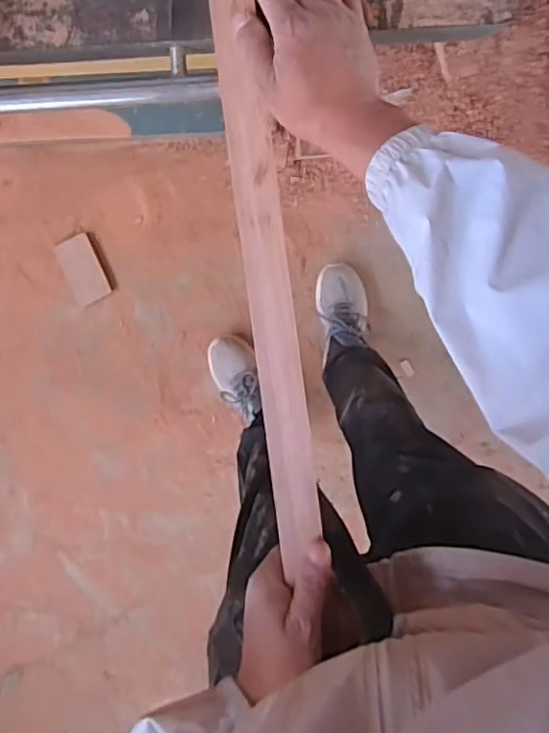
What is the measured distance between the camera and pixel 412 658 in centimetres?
39.4

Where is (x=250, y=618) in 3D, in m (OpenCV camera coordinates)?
(-0.023, 0.181, 0.509)

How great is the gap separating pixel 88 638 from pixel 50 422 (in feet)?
1.572

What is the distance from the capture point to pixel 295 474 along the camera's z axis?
49.4cm

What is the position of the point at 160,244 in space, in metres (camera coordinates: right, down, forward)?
(-0.263, -0.288, 1.289)

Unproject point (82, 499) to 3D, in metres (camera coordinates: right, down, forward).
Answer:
(-0.438, 0.272, 1.387)

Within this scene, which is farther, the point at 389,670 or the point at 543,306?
the point at 389,670

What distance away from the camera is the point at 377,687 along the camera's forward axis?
377 millimetres

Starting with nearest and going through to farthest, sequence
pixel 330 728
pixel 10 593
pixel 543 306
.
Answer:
pixel 543 306 → pixel 330 728 → pixel 10 593

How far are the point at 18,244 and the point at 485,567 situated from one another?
3.650 ft

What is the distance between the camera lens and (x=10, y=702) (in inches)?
56.93

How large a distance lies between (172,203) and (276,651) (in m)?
0.983

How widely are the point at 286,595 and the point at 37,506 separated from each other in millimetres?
1049

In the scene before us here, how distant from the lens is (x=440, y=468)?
0.726m

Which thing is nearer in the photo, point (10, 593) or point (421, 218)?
point (421, 218)

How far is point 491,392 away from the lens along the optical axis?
35.1 cm

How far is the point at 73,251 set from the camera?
1.254 meters

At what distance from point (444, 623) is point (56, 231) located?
1.084 metres

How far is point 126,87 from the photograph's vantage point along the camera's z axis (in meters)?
0.440

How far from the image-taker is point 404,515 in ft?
2.337

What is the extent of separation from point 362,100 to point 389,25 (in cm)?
9.0

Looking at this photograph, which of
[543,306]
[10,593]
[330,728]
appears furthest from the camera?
[10,593]
